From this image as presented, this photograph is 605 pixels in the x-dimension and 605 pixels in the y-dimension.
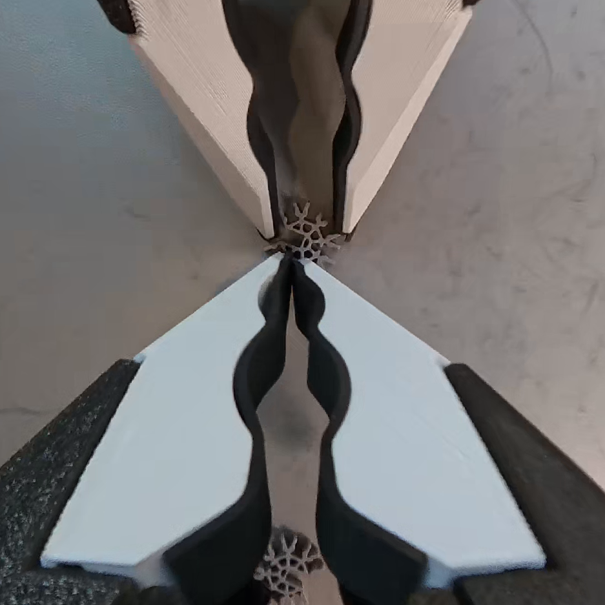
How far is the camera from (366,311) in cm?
11.2

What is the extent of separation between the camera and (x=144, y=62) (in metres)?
0.111

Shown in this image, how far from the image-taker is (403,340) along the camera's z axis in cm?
10.3

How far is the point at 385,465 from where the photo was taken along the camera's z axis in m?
0.076

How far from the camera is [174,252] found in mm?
158

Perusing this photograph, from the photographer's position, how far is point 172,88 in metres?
0.113

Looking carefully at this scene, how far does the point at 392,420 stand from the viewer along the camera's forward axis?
8.4 cm
